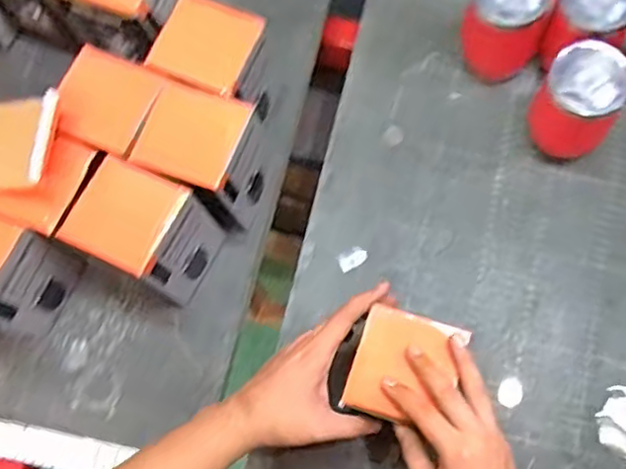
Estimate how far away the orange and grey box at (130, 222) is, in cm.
61.4
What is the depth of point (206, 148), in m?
0.586
